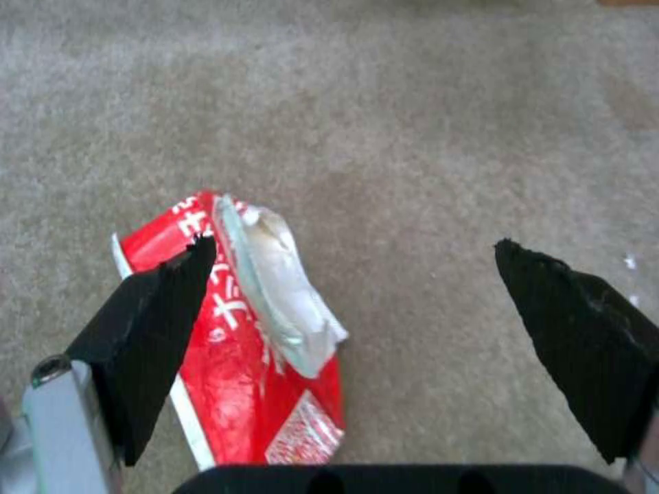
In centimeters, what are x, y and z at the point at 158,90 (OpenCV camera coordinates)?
(-14.4, -10.0, 27.7)

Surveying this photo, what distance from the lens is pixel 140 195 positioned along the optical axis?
0.788ft

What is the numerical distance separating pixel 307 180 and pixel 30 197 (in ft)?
0.63

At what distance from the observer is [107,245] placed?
224 millimetres

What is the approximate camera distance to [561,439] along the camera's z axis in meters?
0.22

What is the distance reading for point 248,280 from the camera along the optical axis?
173mm

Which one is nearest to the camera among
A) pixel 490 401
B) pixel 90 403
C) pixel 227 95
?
pixel 90 403

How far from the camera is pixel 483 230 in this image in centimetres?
27.0

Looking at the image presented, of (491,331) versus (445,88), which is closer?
(491,331)

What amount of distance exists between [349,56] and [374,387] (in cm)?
23.1

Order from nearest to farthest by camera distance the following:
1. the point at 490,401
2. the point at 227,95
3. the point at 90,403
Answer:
the point at 90,403, the point at 490,401, the point at 227,95

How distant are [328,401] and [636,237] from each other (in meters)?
0.29

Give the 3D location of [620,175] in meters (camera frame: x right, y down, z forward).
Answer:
(0.268, -0.051, 0.308)

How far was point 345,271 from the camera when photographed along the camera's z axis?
24.1 cm

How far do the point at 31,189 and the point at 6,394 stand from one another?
10.6cm

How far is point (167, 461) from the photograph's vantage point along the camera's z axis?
0.18 meters

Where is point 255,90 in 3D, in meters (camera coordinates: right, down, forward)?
(-0.065, -0.104, 0.291)

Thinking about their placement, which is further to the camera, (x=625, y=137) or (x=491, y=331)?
(x=625, y=137)

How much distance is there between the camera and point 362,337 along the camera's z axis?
0.23m

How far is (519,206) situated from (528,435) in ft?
0.46

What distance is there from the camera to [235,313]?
17.9 centimetres

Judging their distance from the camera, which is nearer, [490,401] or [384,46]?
[490,401]

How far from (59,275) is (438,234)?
0.27 metres
